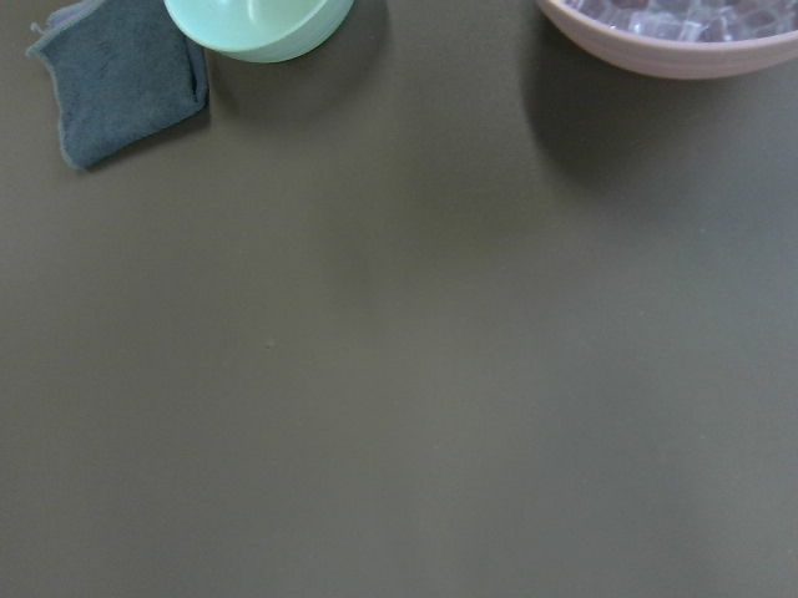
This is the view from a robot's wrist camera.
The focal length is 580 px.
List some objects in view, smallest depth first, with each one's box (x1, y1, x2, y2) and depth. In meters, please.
pink bowl: [537, 0, 798, 80]; 0.236 m
dark blue cloth: [27, 0, 208, 168]; 0.419 m

